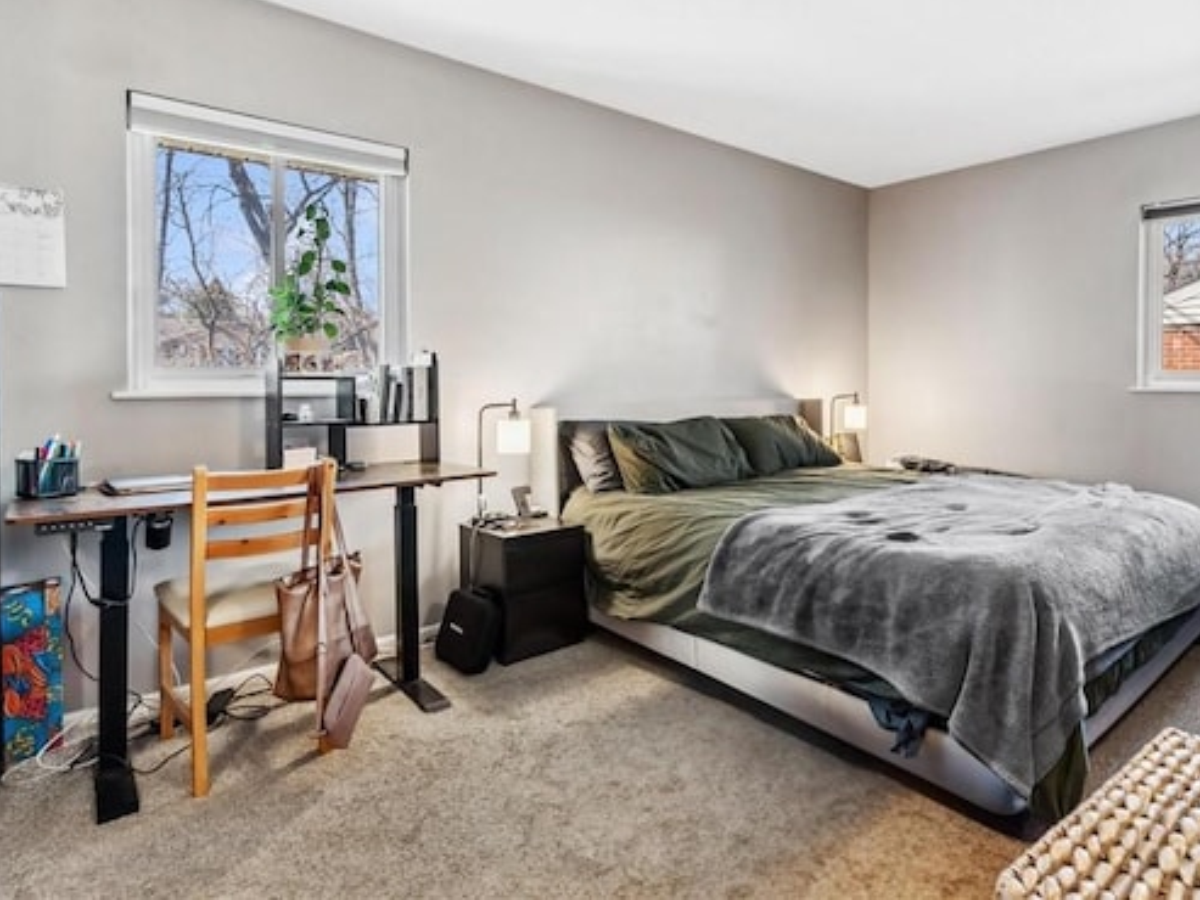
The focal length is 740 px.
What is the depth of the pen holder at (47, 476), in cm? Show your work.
Edges: (16, 478), (79, 478)
True span ≈ 19.1 cm
Apparent span = 79 − 16 = 63 px
Distance from the camera = focal length × true span / apparent span = 740 × 19.1 / 63 = 224.3 cm
